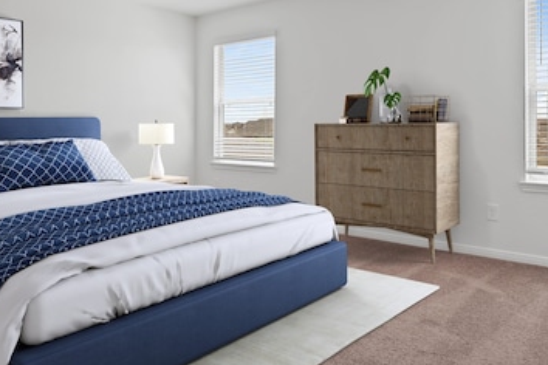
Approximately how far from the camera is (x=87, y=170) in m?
3.85

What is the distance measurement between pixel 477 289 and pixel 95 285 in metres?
2.57

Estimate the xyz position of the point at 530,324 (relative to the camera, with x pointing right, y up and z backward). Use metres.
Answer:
(1.36, -0.74, -3.06)

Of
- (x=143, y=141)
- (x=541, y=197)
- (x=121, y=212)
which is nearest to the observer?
(x=121, y=212)

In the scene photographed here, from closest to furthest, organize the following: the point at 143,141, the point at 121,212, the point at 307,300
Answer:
1. the point at 121,212
2. the point at 307,300
3. the point at 143,141

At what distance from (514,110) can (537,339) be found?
2.00 metres

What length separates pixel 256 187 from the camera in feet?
19.2

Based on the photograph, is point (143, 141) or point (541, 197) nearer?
point (541, 197)

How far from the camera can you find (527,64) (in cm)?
415

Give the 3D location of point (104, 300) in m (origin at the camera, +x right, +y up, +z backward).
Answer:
(-0.64, -0.44, -2.00)

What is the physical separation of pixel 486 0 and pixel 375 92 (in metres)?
1.16

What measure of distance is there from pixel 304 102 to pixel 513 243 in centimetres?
224

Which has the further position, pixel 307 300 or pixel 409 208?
pixel 409 208

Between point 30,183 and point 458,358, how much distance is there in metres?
2.72

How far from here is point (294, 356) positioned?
2.53 metres

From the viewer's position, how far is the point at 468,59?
439cm

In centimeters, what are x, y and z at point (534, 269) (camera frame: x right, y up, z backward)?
(188, -62, -413)

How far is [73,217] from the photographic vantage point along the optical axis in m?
2.40

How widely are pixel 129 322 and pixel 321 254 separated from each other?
1.42 m

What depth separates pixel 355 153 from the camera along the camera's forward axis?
4471mm

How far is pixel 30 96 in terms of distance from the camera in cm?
444

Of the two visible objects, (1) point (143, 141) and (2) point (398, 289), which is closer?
(2) point (398, 289)

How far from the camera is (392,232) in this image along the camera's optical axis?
4947mm
